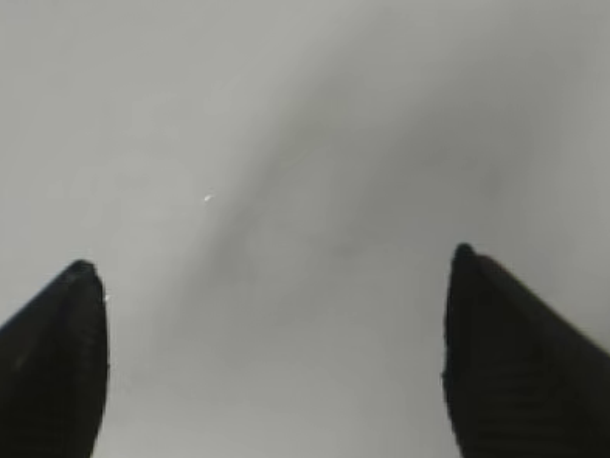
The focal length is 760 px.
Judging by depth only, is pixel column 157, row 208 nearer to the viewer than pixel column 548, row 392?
nope

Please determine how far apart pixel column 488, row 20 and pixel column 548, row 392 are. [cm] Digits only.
17.0

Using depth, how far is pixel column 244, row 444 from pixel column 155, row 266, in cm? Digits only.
5.3

